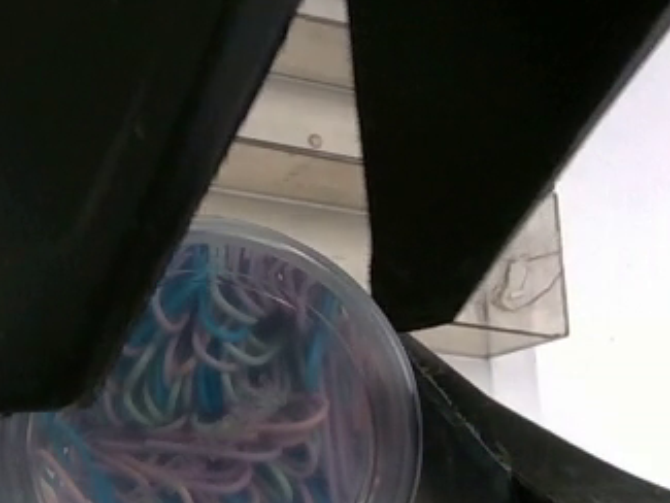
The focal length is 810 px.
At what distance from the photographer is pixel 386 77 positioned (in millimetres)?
136

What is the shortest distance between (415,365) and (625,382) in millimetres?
429

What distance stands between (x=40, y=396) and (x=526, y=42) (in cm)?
9.3

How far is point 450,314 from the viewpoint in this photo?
133 mm

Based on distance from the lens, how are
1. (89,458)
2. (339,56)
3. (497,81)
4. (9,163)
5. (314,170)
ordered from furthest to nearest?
(339,56) → (314,170) → (497,81) → (89,458) → (9,163)

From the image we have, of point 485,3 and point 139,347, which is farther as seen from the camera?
point 485,3

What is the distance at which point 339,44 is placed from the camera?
1.599ft

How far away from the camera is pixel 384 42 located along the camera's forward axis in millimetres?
137

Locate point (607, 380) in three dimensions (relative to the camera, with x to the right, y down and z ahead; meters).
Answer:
(0.161, 0.077, 0.508)

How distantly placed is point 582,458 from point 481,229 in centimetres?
4.7

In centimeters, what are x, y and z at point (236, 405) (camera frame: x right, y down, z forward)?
(-1.4, 2.1, 11.0)

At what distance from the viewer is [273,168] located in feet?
1.443

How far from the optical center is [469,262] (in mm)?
131

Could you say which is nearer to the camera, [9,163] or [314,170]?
[9,163]

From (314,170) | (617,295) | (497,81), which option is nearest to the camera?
(497,81)

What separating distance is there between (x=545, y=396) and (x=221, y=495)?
403 mm

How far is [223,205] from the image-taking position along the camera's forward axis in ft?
1.443

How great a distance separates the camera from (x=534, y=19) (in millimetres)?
126

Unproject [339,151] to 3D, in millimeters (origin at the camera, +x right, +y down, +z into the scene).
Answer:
(1, -59, 481)

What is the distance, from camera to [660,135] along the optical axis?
59.2 cm

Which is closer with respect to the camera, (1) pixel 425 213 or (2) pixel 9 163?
(2) pixel 9 163

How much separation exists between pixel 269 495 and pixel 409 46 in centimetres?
7.4

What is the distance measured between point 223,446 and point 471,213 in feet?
0.174
